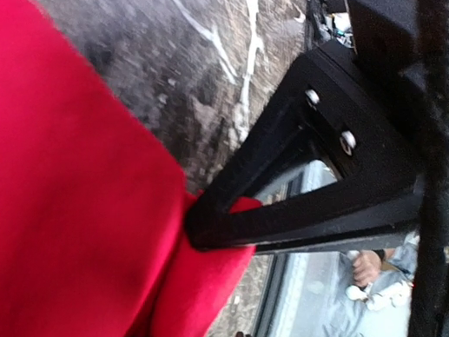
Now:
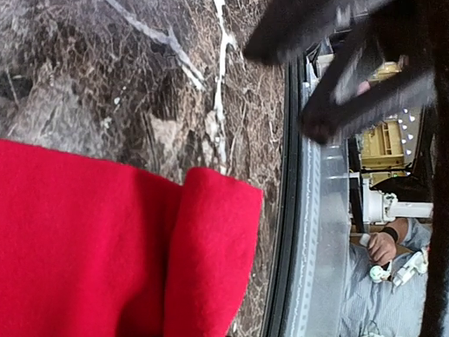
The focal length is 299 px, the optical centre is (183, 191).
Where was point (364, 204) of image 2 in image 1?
hidden
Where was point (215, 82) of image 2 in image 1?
[243, 79]
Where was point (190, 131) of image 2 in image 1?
[222, 118]
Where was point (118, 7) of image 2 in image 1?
[178, 3]
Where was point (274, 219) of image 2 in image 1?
hidden
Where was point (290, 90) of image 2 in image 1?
hidden
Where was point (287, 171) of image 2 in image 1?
hidden
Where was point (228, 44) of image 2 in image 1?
[258, 48]
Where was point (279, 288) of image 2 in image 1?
[275, 275]
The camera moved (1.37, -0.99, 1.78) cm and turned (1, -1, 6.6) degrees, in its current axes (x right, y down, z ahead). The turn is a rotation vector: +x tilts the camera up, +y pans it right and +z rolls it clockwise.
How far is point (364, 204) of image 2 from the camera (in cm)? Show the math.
In image 1: hidden, so can't triangulate
Depth by eye ≈ 85.2 cm
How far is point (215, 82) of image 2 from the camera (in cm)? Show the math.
In image 1: (243, 79)
Lens distortion: too large to triangulate
Depth by eye ≈ 14.0 cm
